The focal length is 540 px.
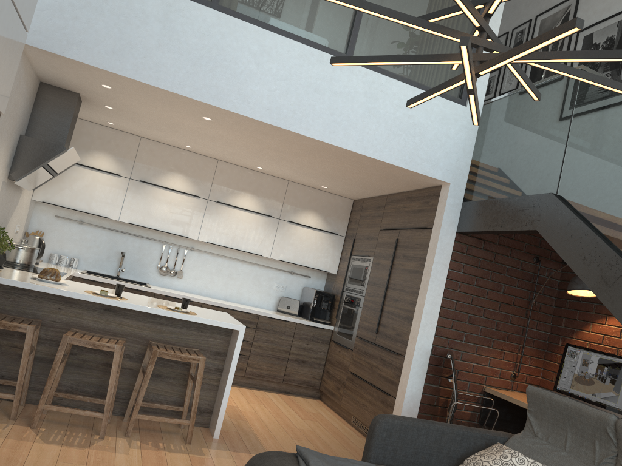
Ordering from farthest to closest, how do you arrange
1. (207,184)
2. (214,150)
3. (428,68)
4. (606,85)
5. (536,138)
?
(207,184) → (214,150) → (428,68) → (536,138) → (606,85)

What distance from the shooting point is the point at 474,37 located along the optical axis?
1.71m

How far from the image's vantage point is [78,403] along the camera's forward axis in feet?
12.8

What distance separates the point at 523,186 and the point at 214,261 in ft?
12.0

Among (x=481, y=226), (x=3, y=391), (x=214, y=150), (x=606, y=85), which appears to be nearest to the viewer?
(x=606, y=85)

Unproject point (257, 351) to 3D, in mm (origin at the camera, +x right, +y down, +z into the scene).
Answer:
(-588, 1314, 5962)

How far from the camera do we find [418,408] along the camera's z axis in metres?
4.55

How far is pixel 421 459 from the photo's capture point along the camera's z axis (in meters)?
3.08

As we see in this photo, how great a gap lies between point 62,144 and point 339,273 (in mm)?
3421

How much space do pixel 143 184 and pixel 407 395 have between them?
11.5ft

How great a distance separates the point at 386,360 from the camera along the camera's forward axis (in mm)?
4953

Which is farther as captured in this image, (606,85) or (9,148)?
(9,148)

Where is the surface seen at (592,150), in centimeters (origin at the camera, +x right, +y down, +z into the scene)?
(185, -55, 354)

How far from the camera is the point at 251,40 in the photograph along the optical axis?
13.5 ft

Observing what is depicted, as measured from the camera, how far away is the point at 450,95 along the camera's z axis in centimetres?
471

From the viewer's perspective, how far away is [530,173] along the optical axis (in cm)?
405

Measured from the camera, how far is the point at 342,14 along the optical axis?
4.42 metres

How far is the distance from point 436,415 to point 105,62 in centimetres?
383

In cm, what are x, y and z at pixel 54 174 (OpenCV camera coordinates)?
(-235, -54, 494)

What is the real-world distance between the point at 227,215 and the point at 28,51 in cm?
280

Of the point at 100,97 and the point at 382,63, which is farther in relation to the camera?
the point at 100,97

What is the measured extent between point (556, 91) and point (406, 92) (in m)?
1.17
